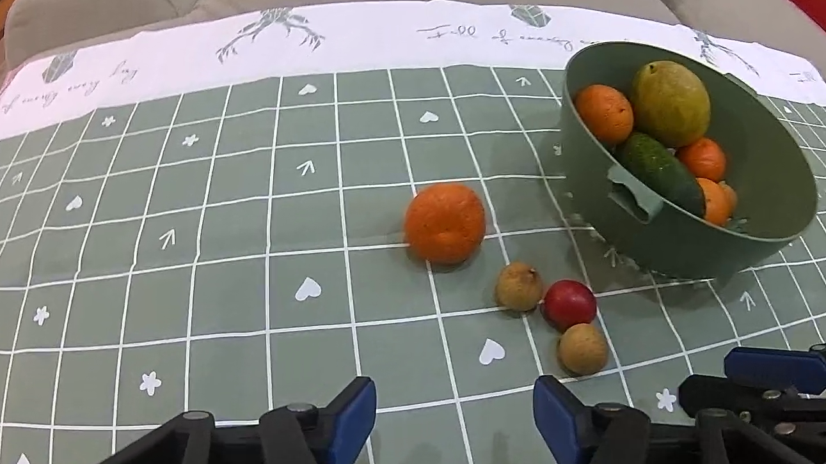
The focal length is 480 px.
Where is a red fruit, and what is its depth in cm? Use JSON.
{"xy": [570, 303], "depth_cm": 25.4}
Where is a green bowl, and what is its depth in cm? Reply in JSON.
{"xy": [666, 239], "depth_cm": 24.3}
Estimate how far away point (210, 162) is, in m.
0.31
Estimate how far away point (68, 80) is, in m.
0.37
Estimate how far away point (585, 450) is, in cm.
9.7
